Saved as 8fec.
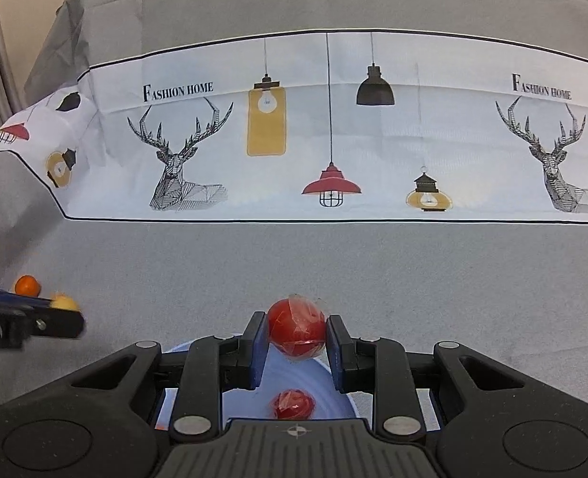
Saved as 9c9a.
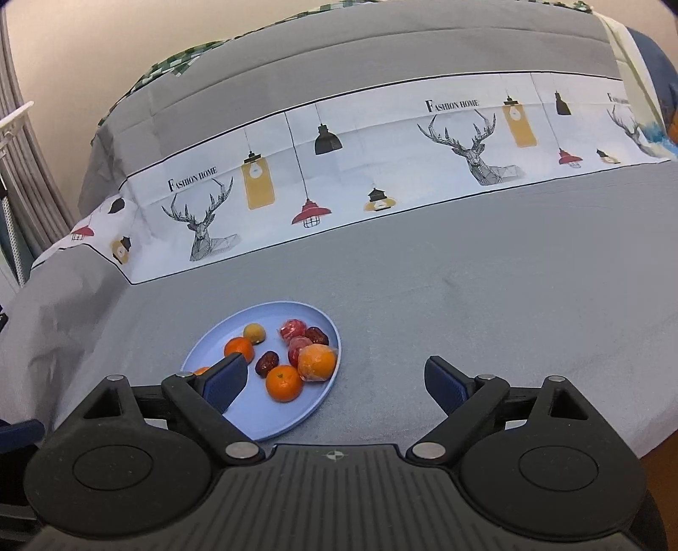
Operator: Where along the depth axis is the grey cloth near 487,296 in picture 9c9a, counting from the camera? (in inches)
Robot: 13.8
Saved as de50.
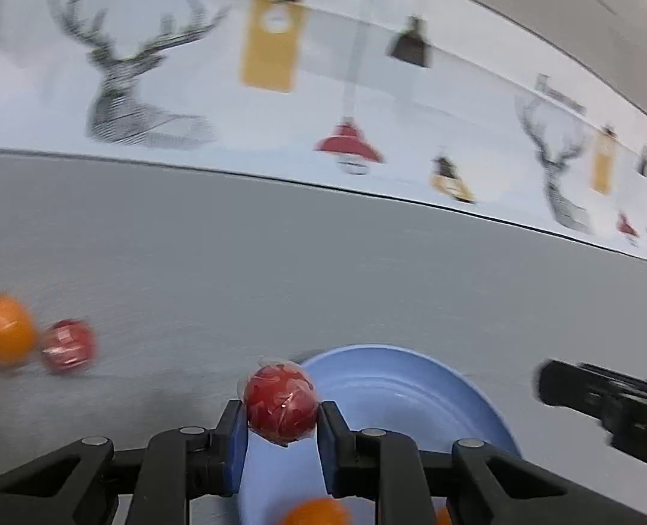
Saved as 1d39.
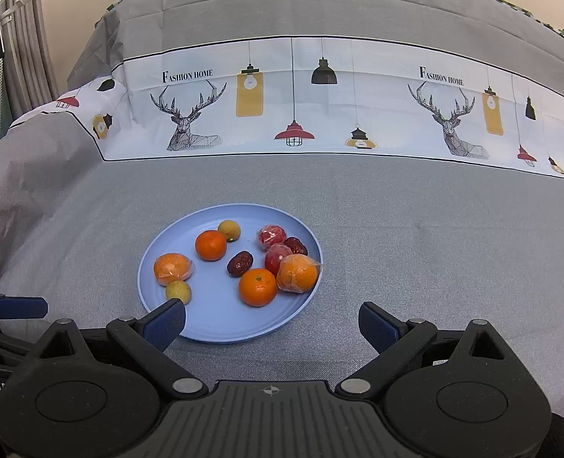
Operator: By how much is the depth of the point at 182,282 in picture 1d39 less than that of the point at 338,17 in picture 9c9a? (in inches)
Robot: 10.2
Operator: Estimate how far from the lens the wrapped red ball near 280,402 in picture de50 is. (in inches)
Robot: 5.5
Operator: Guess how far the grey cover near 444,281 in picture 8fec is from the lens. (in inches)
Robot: 14.3
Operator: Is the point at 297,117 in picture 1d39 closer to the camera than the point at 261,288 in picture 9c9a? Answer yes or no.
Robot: No
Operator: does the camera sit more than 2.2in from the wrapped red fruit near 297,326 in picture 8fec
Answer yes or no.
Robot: Yes
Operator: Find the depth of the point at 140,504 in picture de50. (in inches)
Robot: 2.5
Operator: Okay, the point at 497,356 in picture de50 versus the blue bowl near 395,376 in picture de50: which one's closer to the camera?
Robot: blue bowl near 395,376 in picture de50
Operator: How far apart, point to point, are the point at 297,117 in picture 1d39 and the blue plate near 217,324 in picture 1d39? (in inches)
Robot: 19.0
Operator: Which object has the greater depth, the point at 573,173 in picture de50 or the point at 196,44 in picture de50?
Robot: point at 573,173 in picture de50
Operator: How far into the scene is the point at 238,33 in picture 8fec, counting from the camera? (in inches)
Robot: 19.9
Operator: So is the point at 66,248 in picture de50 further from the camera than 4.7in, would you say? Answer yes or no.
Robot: Yes
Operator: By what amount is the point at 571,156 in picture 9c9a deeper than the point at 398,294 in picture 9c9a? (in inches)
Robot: 6.2
